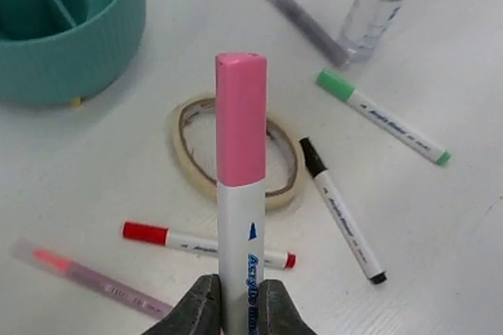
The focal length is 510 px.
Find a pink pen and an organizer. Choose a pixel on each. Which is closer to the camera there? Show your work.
Pink pen: at (239, 73), depth ≈ 11.2 cm
Organizer: at (32, 3), depth ≈ 31.1 cm
Comparison: 11.2 < 31.1
Answer: pink pen
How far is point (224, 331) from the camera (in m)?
0.143
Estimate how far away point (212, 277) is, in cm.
14.5
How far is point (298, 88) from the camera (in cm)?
40.6
